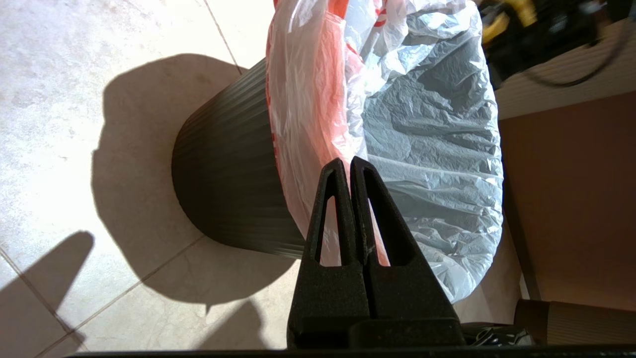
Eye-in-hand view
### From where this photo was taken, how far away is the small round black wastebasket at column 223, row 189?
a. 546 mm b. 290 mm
b

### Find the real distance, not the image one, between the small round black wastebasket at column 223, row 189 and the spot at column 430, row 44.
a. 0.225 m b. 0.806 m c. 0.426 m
a

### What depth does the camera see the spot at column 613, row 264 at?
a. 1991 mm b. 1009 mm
b

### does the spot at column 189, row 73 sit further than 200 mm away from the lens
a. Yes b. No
a

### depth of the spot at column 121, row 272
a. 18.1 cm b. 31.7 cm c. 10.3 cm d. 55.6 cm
b

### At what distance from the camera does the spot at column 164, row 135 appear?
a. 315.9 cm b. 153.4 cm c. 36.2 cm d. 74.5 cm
c

